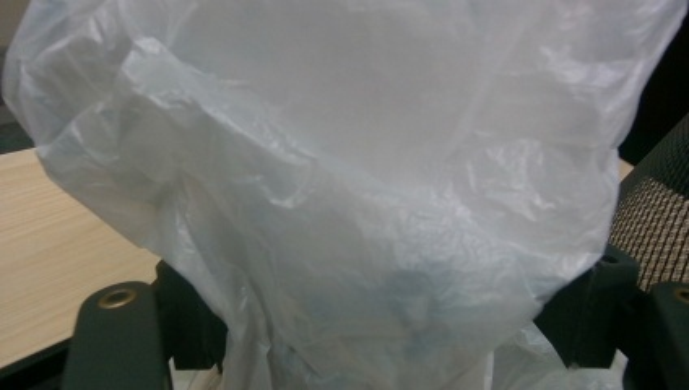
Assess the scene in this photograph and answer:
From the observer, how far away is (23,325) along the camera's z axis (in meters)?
0.218

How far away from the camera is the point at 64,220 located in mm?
272

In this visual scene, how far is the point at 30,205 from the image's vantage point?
274 millimetres

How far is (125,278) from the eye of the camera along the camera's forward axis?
251 millimetres

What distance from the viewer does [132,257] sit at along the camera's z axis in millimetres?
264

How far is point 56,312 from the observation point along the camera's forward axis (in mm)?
227

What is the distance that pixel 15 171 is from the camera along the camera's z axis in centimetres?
29.2

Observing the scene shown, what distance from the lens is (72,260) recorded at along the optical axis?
0.826ft

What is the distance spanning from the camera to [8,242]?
0.823 ft
